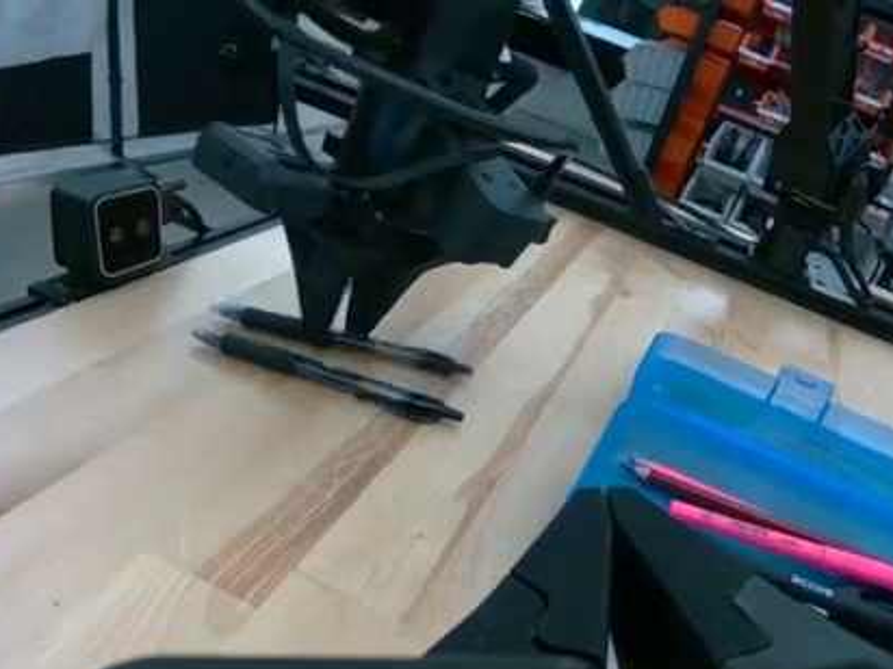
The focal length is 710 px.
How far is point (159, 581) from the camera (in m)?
0.240
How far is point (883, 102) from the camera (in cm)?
193.9
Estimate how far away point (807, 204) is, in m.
0.660
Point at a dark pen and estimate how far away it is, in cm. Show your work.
Location: (412, 403)
Edge pixels: (193, 332), (461, 421)
Apparent span = √((461 - 193)² + (421 - 332)²) = 282 px
Real span ≈ 14.0 cm
Depth = focal length × real span / apparent span = 710 × 14.0 / 282 = 35.2 cm
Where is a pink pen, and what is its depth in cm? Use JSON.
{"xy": [857, 566], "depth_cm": 32.7}
